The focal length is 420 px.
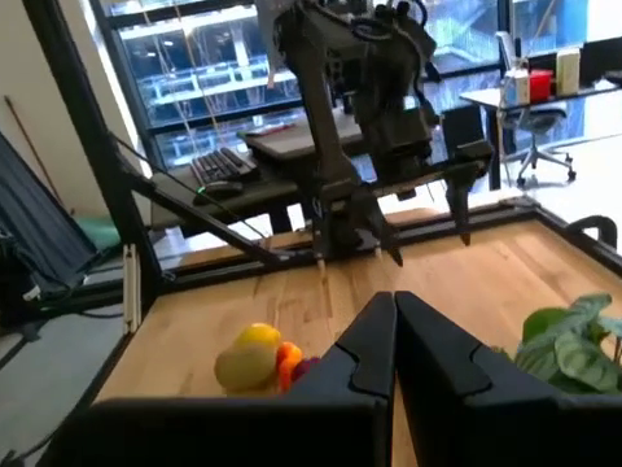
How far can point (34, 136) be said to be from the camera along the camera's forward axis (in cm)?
338.0

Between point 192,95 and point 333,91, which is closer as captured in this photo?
point 333,91

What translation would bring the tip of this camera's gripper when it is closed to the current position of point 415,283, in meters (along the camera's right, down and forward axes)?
(0.142, 0.060, 0.540)

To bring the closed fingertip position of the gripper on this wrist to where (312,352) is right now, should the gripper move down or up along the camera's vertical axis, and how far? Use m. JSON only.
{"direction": "down", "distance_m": 0.137}

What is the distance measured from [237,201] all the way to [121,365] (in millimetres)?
494

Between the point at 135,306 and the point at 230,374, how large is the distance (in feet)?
0.987

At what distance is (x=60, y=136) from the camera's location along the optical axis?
337.3 centimetres

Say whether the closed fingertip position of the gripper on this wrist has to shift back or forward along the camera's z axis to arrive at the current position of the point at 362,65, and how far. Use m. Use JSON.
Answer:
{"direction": "forward", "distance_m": 0.344}

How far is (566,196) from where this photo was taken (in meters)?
2.755

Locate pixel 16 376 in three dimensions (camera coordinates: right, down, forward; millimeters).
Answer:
(-1479, 724, 2290)

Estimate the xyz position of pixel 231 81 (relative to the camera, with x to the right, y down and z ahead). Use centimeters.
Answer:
(-63.9, -124.5, 351.4)

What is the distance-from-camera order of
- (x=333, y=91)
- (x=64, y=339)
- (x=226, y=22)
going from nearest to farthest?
1. (x=333, y=91)
2. (x=64, y=339)
3. (x=226, y=22)

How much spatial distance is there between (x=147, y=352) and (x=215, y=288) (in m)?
0.172

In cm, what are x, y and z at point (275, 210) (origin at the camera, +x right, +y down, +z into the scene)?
(-8.6, -5.7, 107.1)

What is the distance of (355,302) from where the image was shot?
635 mm

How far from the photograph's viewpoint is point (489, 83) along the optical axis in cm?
340.7

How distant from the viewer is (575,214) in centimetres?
249.4

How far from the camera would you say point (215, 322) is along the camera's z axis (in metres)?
0.676

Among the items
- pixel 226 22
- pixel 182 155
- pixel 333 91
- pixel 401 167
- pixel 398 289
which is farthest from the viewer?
pixel 182 155

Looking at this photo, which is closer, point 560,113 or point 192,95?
point 560,113

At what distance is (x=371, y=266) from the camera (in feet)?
2.388

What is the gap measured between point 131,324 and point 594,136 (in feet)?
13.260

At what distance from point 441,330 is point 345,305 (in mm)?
564

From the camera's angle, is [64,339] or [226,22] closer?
[64,339]

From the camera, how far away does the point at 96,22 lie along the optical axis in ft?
10.818

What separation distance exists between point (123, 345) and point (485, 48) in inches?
141.58

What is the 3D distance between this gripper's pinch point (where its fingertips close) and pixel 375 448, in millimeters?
74
